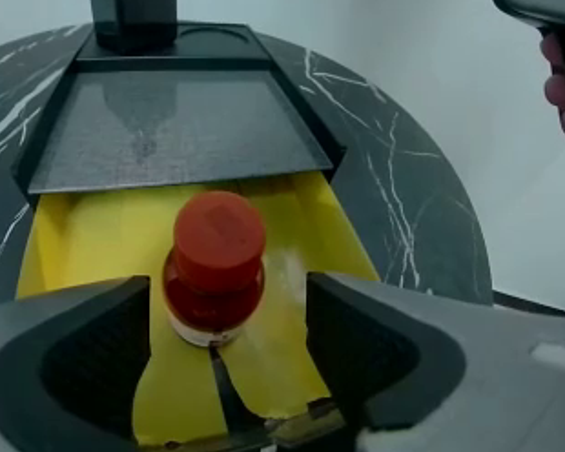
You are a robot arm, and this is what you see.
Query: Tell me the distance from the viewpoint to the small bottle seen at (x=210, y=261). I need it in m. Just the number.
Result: 0.082
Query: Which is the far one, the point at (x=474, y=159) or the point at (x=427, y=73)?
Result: point at (x=474, y=159)
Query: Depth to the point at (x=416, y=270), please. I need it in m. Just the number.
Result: 0.236
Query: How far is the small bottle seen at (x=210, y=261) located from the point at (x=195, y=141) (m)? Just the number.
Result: 0.118
